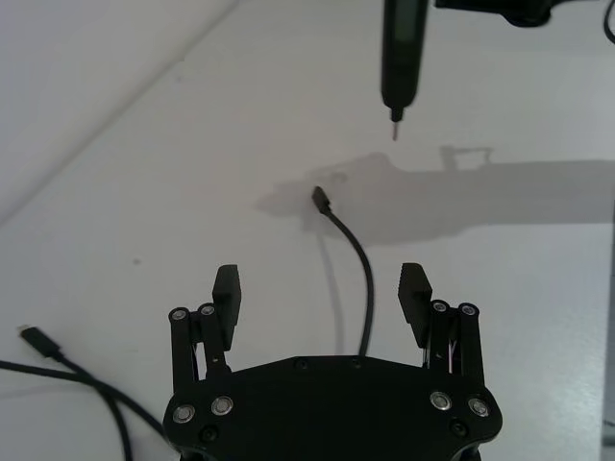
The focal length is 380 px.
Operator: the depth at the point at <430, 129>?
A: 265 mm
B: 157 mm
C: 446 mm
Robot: C
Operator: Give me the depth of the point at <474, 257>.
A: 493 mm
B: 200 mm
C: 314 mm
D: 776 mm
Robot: C
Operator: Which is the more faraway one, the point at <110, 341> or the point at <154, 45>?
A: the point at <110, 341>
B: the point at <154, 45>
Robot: B
